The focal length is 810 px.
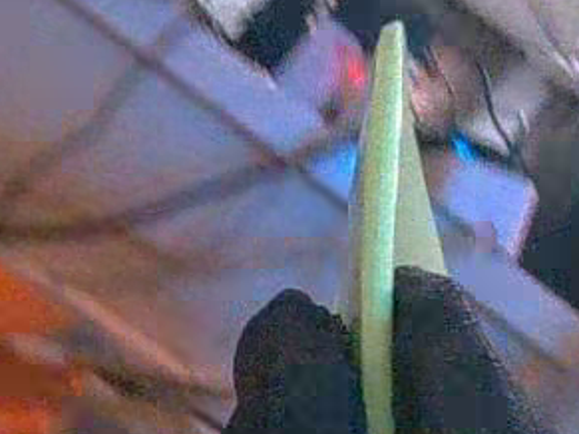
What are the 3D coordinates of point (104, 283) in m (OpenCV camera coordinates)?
(-0.119, 0.044, 0.517)

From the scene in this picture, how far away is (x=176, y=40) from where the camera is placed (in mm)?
483

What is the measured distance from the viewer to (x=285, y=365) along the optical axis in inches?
3.01

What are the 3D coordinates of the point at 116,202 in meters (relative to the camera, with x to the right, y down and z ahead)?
(-0.108, -0.008, 0.504)

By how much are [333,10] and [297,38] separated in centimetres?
3.1

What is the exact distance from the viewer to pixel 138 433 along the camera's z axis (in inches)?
18.80

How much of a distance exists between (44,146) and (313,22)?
0.194m

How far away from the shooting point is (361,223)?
0.301ft

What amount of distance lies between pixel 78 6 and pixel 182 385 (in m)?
0.239

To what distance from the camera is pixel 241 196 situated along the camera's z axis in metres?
0.510

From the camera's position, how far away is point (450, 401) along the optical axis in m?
0.069

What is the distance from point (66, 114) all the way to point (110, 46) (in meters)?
0.049

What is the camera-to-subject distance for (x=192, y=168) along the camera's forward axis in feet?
1.650

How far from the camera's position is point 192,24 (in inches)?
18.99

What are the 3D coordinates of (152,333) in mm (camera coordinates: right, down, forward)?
(-91, 78, 528)

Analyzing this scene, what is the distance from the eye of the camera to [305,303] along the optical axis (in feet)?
0.299

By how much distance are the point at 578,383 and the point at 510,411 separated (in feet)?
1.582

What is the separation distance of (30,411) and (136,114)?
0.662 feet
